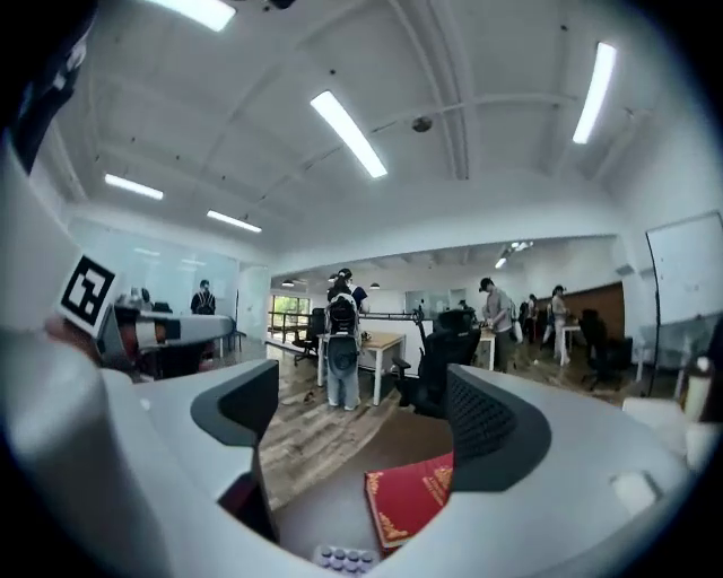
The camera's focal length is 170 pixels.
**Find the depth of pixel column 220, row 241. [m]**
3.7 m

**how far away is pixel column 498, row 203 from the camera in this shot
[m]**
2.2 m

**Which object has the greater depth, pixel column 241, row 295 or pixel column 476, row 161?**
Pixel column 241, row 295

**How far off is pixel column 398, row 383 from whoever took this picture? [m]**
1.4 m

**How far does pixel column 373, row 157 lie from the point of view of this shot? [m]**
1.7 m

**Looking at this photo, what's the depth of pixel column 400, row 373? [m]**
1.3 m

